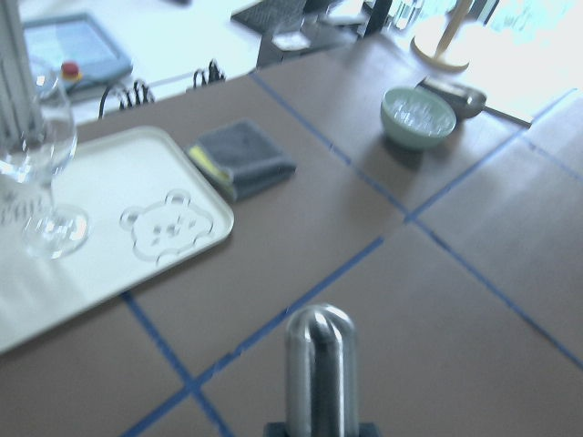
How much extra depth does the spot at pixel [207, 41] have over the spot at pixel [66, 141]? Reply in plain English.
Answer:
The extra depth of the spot at pixel [207, 41] over the spot at pixel [66, 141] is 64.7 centimeters.
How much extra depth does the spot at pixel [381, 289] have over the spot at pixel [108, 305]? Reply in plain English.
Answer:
The extra depth of the spot at pixel [381, 289] over the spot at pixel [108, 305] is 9.6 centimeters.
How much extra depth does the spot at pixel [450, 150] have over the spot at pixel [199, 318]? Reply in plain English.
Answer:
The extra depth of the spot at pixel [450, 150] over the spot at pixel [199, 318] is 32.9 centimeters.
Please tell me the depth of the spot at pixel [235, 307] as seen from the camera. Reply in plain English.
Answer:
Measured from the camera, the spot at pixel [235, 307] is 48.3 centimeters away.
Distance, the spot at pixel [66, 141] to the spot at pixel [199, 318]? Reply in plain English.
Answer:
The distance of the spot at pixel [66, 141] from the spot at pixel [199, 318] is about 22.2 centimeters.
